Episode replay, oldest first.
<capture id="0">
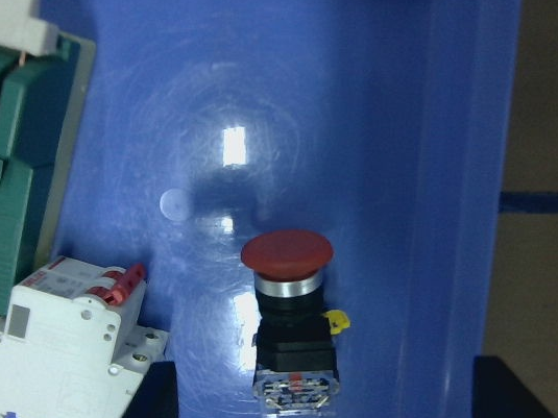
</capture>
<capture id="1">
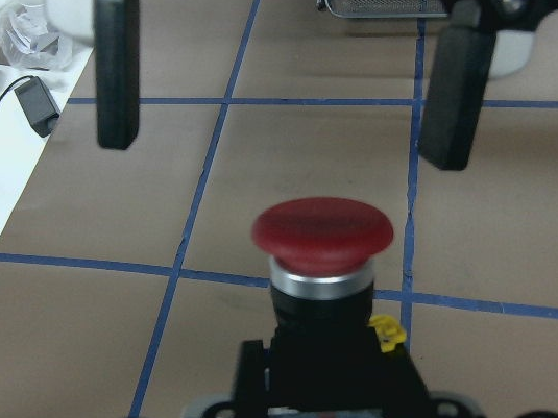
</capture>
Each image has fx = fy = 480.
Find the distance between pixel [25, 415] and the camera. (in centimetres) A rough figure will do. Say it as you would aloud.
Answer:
forty-seven centimetres
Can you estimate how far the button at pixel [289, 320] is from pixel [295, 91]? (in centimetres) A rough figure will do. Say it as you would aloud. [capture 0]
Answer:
ten centimetres
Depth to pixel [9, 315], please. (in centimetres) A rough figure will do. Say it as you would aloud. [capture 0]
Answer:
twenty centimetres
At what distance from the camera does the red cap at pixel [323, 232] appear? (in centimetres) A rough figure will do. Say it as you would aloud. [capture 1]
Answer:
thirteen centimetres
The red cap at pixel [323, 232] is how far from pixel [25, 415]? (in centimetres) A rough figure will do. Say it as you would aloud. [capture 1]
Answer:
forty-seven centimetres
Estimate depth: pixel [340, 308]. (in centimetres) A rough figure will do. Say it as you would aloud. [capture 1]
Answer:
thirteen centimetres
